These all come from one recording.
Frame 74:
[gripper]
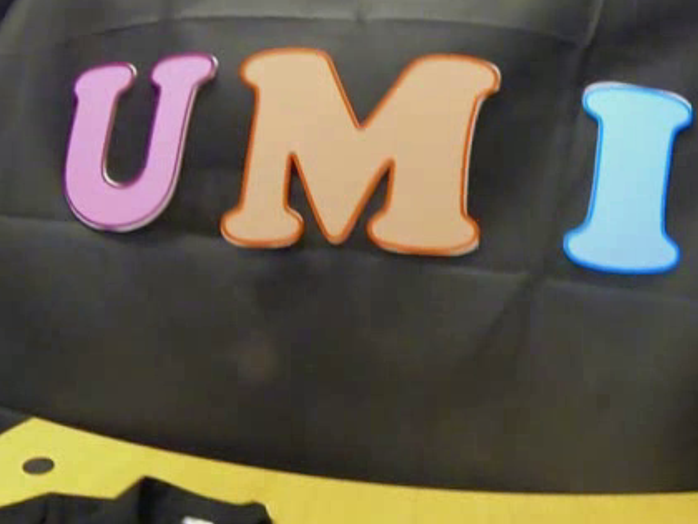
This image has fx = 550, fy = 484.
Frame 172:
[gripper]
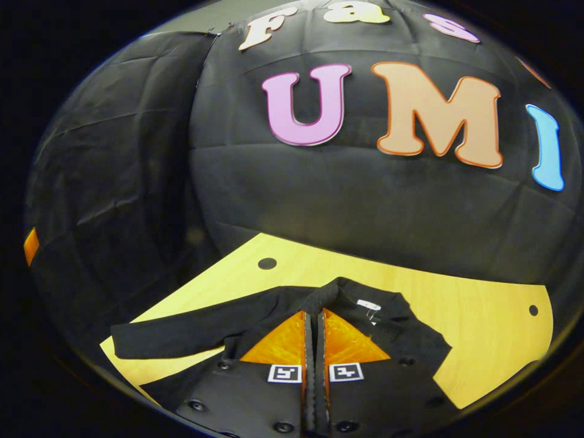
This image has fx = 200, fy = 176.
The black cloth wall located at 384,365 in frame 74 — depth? 74.8 centimeters or so.
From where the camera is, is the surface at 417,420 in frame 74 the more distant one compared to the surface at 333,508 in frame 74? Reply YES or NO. YES
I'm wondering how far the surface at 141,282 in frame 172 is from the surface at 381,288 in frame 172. Just about 98.5 centimeters.
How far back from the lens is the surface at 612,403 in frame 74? About 67.1 centimeters.
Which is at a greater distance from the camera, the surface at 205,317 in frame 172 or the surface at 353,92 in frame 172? The surface at 353,92 in frame 172 is farther.
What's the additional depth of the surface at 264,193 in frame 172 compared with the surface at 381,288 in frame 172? Close to 29.5 centimeters.
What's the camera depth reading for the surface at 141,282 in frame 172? It's 69.3 centimeters away.
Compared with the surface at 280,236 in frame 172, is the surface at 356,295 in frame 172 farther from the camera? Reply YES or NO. NO
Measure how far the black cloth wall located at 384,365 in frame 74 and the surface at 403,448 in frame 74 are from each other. Looks like 14.0 centimeters.
